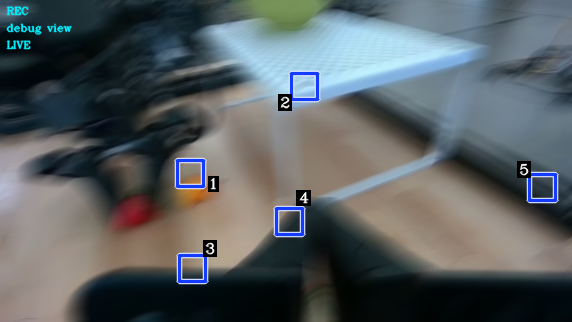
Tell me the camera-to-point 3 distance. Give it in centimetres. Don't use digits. Twenty-seven centimetres
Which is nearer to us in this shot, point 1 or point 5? Point 5
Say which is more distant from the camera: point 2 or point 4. Point 2
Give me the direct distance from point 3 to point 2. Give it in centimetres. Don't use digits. Nineteen centimetres
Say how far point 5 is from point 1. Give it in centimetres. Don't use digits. Forty centimetres
